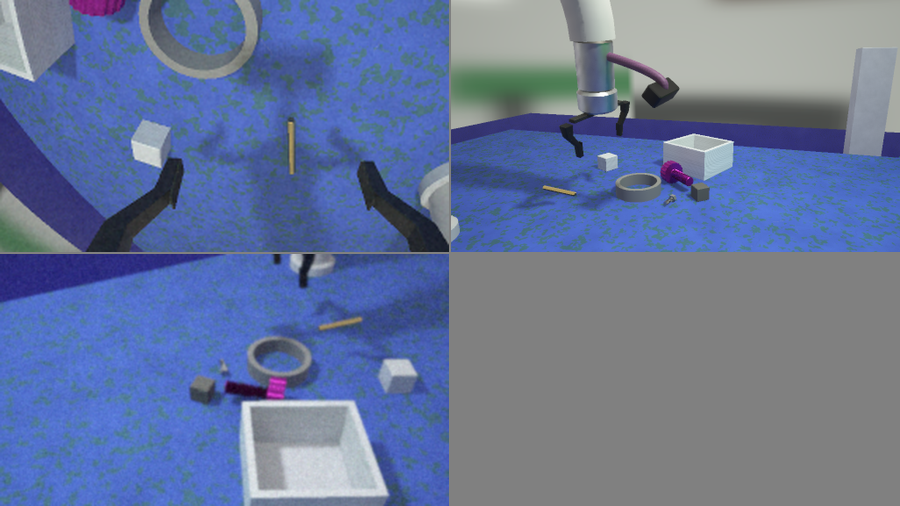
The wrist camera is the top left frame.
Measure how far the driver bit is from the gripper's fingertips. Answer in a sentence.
I estimate 147 mm.
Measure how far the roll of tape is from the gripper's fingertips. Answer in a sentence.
I estimate 138 mm.
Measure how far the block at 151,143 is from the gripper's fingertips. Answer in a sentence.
I estimate 189 mm.
